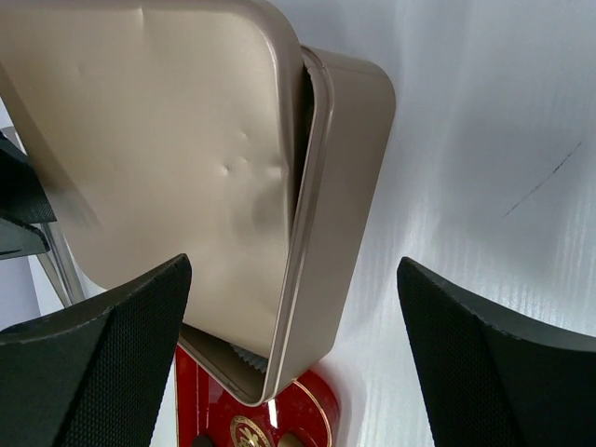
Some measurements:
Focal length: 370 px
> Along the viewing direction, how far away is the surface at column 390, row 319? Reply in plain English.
197 millimeters or so.
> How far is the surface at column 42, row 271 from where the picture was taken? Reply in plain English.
618 millimeters or so.
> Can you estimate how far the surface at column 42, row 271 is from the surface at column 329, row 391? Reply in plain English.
That's roughly 598 millimeters.
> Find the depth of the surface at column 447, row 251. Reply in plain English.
Estimated at 169 millimeters.
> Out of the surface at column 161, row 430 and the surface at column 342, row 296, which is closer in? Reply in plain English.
The nearer one is the surface at column 342, row 296.
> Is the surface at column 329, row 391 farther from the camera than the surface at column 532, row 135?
Yes
